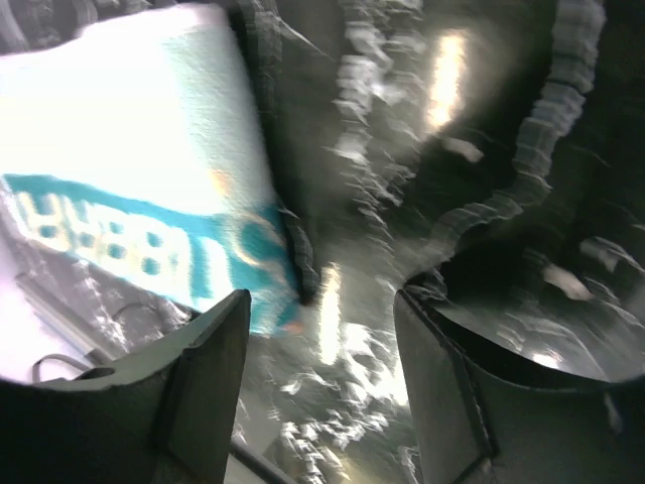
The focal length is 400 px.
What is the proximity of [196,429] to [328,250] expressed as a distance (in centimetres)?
9.1

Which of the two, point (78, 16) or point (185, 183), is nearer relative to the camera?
point (185, 183)

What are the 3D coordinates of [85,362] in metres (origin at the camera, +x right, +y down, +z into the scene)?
(-0.343, 0.165, 0.556)

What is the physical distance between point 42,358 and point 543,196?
2.588 feet

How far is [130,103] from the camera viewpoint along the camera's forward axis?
137mm

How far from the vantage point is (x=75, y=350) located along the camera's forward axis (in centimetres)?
57.4

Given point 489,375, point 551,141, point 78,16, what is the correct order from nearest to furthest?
point 489,375
point 551,141
point 78,16

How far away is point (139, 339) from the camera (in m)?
0.370

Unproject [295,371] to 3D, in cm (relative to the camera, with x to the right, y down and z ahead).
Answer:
(-1.8, 7.2, 22.7)

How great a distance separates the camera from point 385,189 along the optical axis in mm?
133

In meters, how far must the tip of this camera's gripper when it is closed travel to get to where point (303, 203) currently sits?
0.038

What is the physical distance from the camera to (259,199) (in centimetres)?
13.8

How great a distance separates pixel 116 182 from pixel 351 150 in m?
0.103

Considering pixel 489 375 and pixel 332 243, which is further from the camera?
pixel 332 243

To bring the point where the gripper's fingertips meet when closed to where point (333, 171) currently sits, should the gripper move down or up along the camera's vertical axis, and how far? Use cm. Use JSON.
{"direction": "up", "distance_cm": 4.6}

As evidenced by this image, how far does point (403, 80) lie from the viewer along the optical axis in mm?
112

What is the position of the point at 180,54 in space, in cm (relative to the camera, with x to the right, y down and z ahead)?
(-4.3, -5.7, 11.7)

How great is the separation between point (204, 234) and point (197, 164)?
0.090 ft

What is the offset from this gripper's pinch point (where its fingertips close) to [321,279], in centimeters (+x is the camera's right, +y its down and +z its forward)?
(0.0, -0.5, 2.5)

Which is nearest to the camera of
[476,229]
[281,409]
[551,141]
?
[551,141]

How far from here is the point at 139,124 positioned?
0.139 m

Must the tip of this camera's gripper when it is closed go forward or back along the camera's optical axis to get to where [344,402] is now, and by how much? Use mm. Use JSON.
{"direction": "forward", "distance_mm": 63}

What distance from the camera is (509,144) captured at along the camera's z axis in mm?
104

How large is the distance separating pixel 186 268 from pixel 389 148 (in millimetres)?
97

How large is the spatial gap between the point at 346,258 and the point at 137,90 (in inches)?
3.77

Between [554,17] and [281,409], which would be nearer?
[554,17]

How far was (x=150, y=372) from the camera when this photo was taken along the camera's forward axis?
0.241 feet
